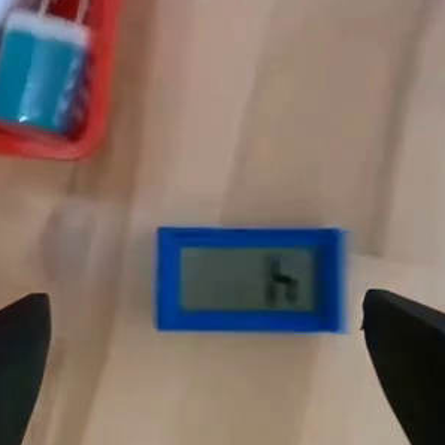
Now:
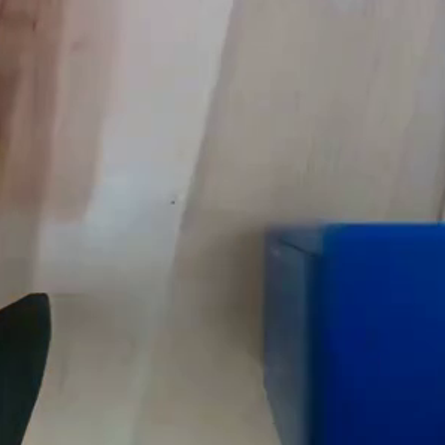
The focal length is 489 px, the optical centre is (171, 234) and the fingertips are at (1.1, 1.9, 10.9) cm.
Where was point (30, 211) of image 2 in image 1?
[126, 196]
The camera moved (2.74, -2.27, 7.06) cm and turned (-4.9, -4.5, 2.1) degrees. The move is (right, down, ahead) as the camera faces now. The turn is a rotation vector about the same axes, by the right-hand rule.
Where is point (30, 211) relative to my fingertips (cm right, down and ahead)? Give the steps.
Match in image 1: (126, 196)
Lens distortion: small
Without the rotation = (126, 196) rotated by (4.9, 4.5, -2.1) degrees = (162, 155)
Shift in x = 162 - 30 = 132 px
Pixels from centre = 162 - 171 = -9 px
Depth = (focal length × move right - pixels from centre × move ahead) / shift = (489 × 2.74 - (-9) × 7.06) / 132 = (1339.86 - (-63.54)) / 132 = 1403.4 / 132 = 10.6 cm
Right of the camera = (x - centre x) × depth / focal length = (30 - 171) × 10.6 / 489 = -3.1 cm
Down from the camera = (y - centre y) × depth / focal length = (211 - 234) × 10.6 / 489 = -0.5 cm
Offset = (right, down, depth) - fingertips = (-3.1, -0.5, 10.6) - (1.1, 1.9, 10.9) = (-4.2, -2.4, -0.3) cm
Between the fingers? no
